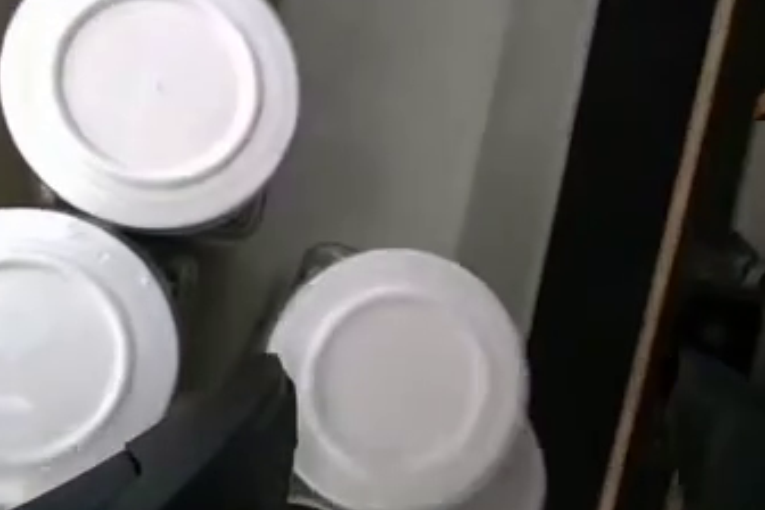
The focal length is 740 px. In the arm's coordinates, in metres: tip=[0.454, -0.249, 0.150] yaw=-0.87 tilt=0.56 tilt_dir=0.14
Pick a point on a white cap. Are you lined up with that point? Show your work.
White cap: pixel (149, 71)
Where the gripper would land: (456, 391)
Offset right in the image ≈ -0.047 m
Offset up in the image ≈ 0.048 m
Image right, in the arm's axes = (cos(yaw), sin(yaw)) = (cos(-0.87), sin(-0.87)) = (0.645, -0.764)
Image up, in the arm's axes = (-sin(yaw), cos(yaw)) = (0.764, 0.645)
Move = offset right × image right + offset up × image up = -0.047 × (0.645, -0.764) + 0.048 × (0.764, 0.645) = (0.006, 0.067) m
Target = tip + move = (0.454, -0.249) + (0.006, 0.067) = (0.460, -0.182) m
Length of the move = √(0.006² + 0.067²) = 0.067 m
Lined up (within 0.02 m)? 0.067 ≥ 0.02, so no
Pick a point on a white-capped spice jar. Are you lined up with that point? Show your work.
White-capped spice jar: pixel (392, 335)
Where the gripper would land: (456, 391)
Offset right in the image ≈ -0.010 m
Offset up in the image ≈ 0.008 m
Image right, in the arm's axes = (cos(yaw), sin(yaw)) = (cos(-0.87), sin(-0.87)) = (0.645, -0.764)
Image up, in the arm's axes = (-sin(yaw), cos(yaw)) = (0.764, 0.645)
Move = offset right × image right + offset up × image up = -0.010 × (0.645, -0.764) + 0.008 × (0.764, 0.645) = (0.000, 0.013) m
Target = tip + move = (0.454, -0.249) + (0.000, 0.013) = (0.454, -0.236) m
Length of the move = √(0.000² + 0.013²) = 0.013 m
Lined up (within 0.02 m)? 0.013 < 0.02, so yes
